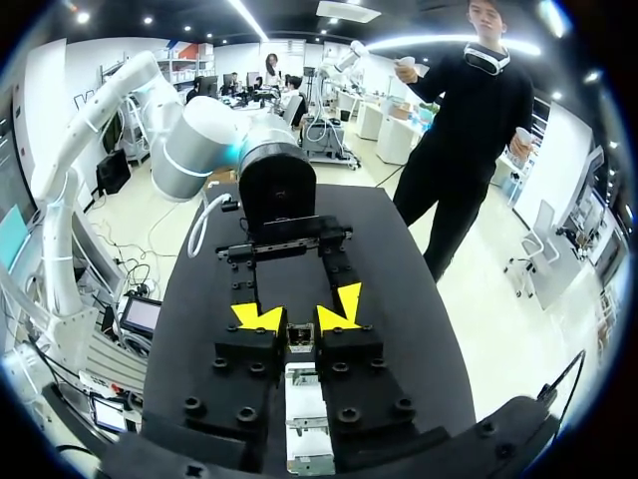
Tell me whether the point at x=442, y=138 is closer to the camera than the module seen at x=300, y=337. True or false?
False

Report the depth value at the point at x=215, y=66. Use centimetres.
403.6 centimetres

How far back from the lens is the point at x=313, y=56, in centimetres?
395.1 centimetres

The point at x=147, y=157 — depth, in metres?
2.788 metres

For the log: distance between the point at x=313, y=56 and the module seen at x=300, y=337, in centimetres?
594.0 centimetres

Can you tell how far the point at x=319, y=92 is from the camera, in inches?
91.2 inches

